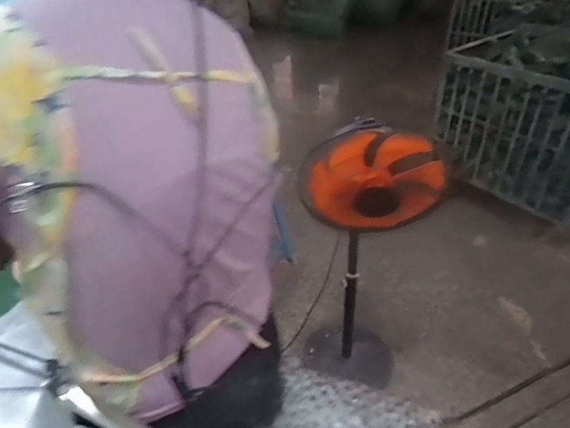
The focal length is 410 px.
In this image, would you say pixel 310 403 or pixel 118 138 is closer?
pixel 118 138

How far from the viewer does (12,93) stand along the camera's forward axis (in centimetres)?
36.8

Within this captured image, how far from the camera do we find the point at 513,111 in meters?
1.966

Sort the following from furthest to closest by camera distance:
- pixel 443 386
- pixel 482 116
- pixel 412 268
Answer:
pixel 482 116
pixel 412 268
pixel 443 386

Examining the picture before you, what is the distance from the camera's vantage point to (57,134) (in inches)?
15.09

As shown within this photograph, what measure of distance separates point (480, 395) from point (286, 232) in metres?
1.041

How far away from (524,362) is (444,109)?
1432 millimetres

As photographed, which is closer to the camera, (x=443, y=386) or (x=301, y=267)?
(x=443, y=386)

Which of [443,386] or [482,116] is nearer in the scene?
[443,386]

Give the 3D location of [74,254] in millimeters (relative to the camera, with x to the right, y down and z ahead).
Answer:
(-215, 41, 423)

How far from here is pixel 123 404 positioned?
547 mm

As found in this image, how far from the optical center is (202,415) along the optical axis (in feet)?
2.474

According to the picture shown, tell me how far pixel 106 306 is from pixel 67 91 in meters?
0.235

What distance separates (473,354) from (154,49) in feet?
5.091

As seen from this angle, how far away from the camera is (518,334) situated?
1625 millimetres

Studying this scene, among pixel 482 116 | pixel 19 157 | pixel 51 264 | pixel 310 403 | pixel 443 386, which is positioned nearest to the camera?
pixel 19 157

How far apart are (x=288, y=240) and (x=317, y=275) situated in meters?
0.223

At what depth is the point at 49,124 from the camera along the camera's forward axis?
14.98 inches

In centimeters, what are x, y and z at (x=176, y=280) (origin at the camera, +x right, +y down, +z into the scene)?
(-12.2, 7.4, 46.5)

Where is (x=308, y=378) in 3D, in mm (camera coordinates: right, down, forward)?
(49, 338, 853)

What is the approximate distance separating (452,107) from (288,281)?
1328mm

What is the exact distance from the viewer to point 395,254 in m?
1.915

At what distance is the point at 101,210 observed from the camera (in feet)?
1.346
